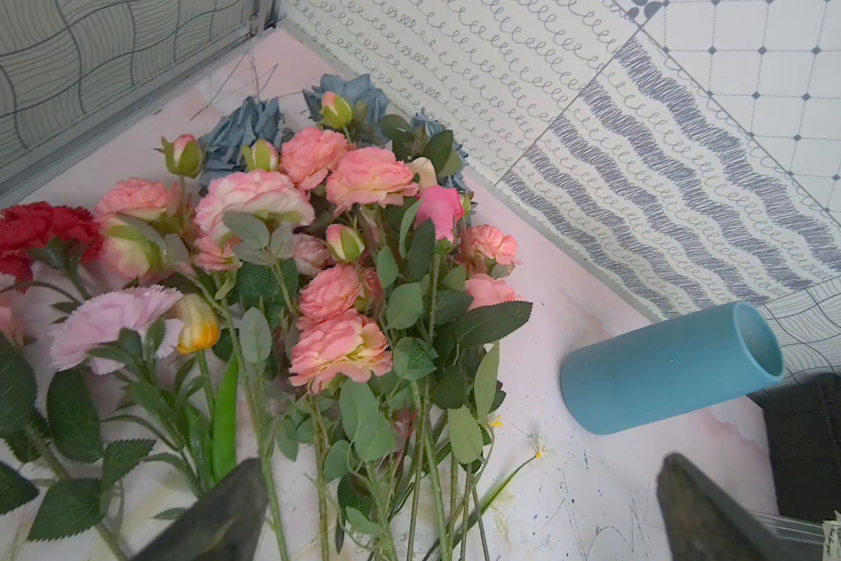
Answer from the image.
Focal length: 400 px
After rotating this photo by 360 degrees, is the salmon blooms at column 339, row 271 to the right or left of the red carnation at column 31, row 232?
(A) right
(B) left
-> A
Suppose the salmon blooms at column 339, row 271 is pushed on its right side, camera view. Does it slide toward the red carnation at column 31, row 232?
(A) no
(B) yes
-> B
